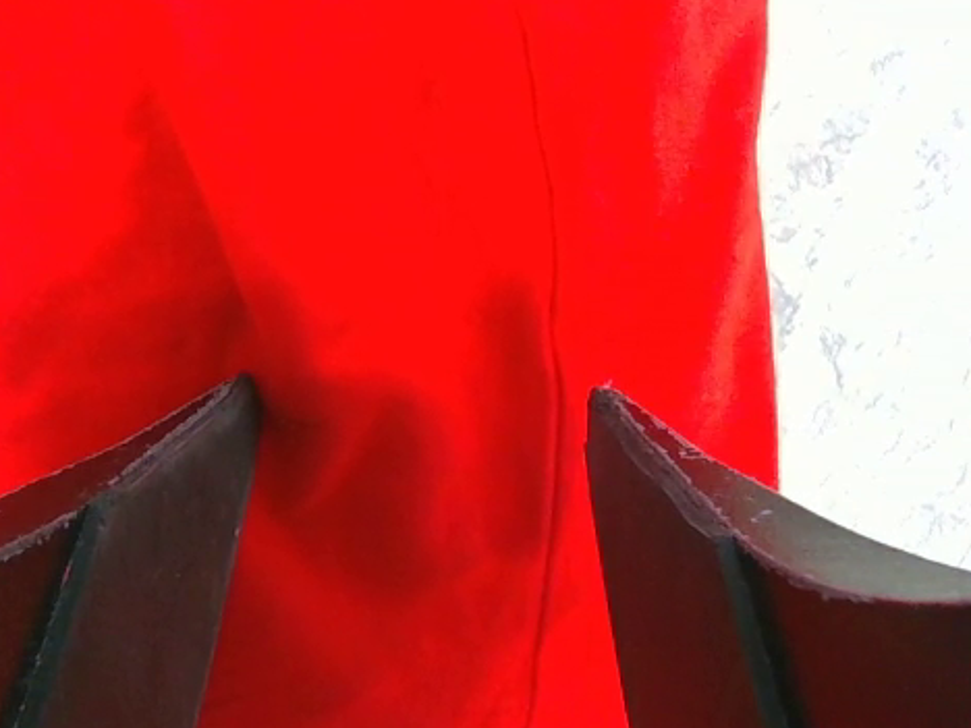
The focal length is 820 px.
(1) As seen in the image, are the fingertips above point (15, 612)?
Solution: Yes
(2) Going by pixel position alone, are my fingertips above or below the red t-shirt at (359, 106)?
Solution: Below
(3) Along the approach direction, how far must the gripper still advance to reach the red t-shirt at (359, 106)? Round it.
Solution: Roughly 5 cm
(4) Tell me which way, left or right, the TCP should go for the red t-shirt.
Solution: Left
